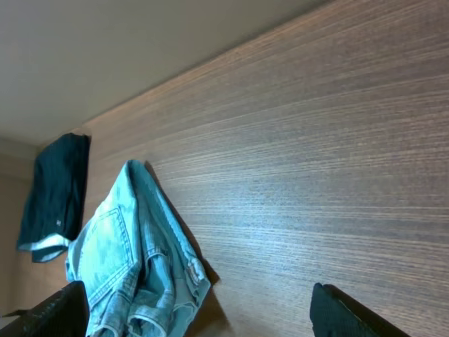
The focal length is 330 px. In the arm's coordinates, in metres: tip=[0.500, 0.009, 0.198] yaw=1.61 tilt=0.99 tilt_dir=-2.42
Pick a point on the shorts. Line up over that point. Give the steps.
Shorts: at (141, 270)
Going straight down, the gripper lands at: (402, 282)
Offset right in the image ~ -0.275 m
Offset up in the image ~ 0.008 m
Image right, in the arm's axes = (cos(yaw), sin(yaw)) = (cos(1.61), sin(1.61)) = (-0.039, 0.999)
Image up, in the arm's axes = (-sin(yaw), cos(yaw)) = (-0.999, -0.039)
Move = offset right * image right + offset up * image up = -0.275 * (-0.039, 0.999) + 0.008 * (-0.999, -0.039) = (0.003, -0.275) m
Goal = tip + move = (0.500, 0.009) + (0.003, -0.275) = (0.503, -0.266) m
Distance to move = sqrt(0.003**2 + (-0.275)**2) = 0.275 m
Lined up before the move (within 0.02 m)? 0.275 >= 0.02, so no
